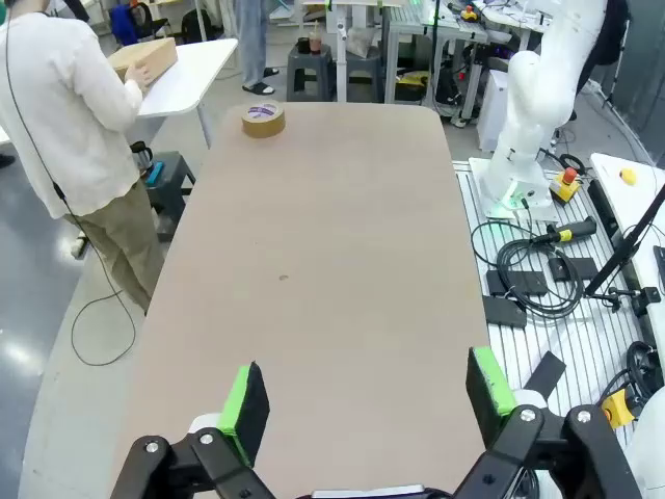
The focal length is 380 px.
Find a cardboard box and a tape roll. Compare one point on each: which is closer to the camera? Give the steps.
Cardboard box: pixel (158, 54), depth ≈ 116.3 cm
Tape roll: pixel (264, 120), depth ≈ 88.7 cm
Depths: 88.7 < 116.3
Closer to the camera: tape roll
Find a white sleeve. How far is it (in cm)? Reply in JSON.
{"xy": [114, 101], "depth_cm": 75.8}
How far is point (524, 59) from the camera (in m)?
0.69
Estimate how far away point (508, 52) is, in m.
2.49
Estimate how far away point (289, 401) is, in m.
0.54
